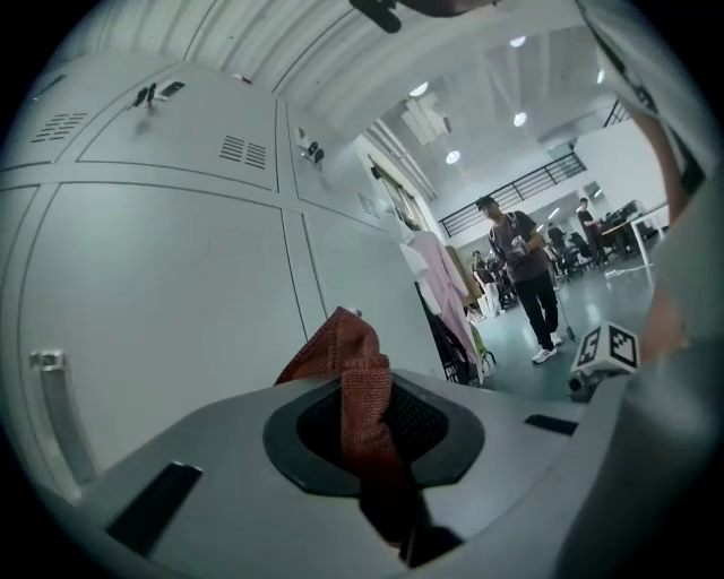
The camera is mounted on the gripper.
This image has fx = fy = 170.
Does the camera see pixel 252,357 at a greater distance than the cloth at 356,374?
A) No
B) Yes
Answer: B
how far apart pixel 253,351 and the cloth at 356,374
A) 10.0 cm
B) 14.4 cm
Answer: A
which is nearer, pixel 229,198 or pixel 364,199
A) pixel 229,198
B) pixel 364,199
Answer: A
